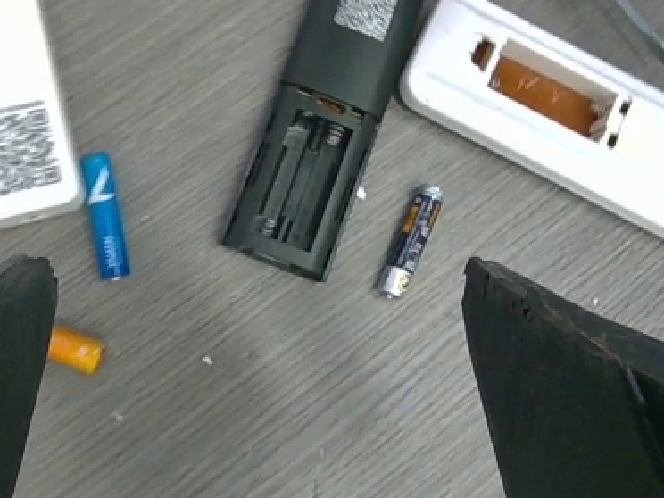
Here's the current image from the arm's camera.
### quick q: the point at column 386, row 74 under 30 cm from the cam? Yes or no?
Yes

### quick q: the point at column 477, row 129 under 11 cm from the cam? Yes or no?
No

### quick q: the point at column 61, row 341 under 50 cm from the cam? Yes or no?
Yes

### quick q: the point at column 382, row 25 under 17 cm from the cam? Yes or no?
No

### quick q: the point at column 138, row 268 under 40 cm from the cam? Yes or no?
Yes

